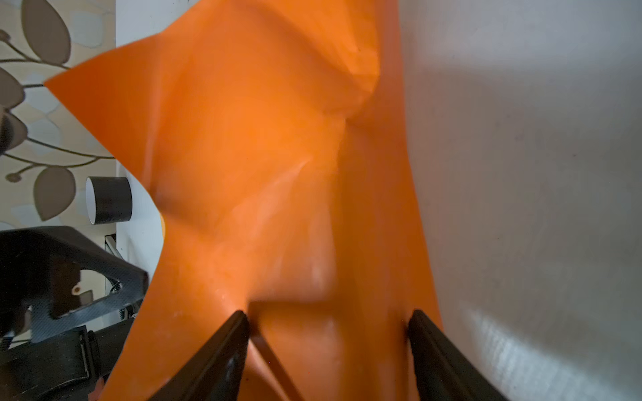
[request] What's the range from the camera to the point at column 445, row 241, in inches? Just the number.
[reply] 5
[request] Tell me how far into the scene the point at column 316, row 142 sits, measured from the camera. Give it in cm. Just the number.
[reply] 8
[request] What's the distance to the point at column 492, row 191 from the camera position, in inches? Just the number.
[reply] 4
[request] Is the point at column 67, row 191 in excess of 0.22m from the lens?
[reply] yep
